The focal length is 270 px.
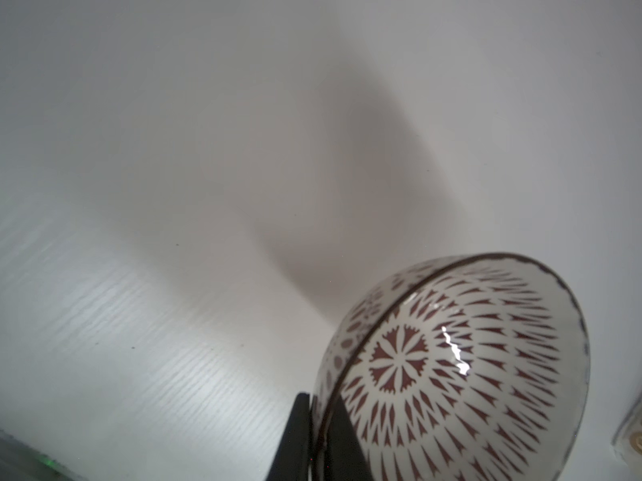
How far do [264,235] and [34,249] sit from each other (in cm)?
11.0

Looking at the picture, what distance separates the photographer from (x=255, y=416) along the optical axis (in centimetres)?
17.0

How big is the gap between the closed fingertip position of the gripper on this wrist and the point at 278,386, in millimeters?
92

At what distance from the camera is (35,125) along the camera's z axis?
129 mm

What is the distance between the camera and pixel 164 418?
6.07 inches

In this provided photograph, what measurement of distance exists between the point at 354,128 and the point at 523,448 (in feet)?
0.572

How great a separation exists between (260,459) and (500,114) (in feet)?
0.965

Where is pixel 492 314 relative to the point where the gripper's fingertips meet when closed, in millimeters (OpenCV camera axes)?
(72, -23, 19)

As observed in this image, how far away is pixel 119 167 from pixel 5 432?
0.443ft

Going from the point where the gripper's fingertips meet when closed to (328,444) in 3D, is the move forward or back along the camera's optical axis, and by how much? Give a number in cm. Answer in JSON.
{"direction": "back", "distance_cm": 2.4}

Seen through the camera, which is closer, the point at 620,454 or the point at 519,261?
the point at 519,261

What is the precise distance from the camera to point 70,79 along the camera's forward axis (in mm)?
132

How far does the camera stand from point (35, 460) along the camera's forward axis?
0.446 feet

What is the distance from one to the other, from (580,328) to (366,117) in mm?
149

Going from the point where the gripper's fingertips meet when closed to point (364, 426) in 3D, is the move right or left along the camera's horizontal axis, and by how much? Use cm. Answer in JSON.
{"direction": "right", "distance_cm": 1.9}

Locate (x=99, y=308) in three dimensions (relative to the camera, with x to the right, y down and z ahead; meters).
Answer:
(-0.116, 0.033, 0.141)

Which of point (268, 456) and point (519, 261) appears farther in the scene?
point (268, 456)

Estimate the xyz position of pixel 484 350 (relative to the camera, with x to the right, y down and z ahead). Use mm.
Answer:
(73, 46, 119)

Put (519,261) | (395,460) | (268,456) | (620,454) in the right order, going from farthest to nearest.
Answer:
(620,454) > (268,456) > (395,460) > (519,261)

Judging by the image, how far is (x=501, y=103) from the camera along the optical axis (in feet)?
0.703

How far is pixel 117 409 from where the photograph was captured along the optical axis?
0.481ft

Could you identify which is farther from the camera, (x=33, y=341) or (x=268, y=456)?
(x=268, y=456)

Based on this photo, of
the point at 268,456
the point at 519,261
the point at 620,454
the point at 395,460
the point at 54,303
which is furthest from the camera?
the point at 620,454

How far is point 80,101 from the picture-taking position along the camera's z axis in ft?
0.437

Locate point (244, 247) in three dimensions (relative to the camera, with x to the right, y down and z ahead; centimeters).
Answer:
(-4.6, 0.4, 16.1)

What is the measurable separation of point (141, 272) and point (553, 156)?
1.068ft

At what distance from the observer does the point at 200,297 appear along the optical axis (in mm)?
156
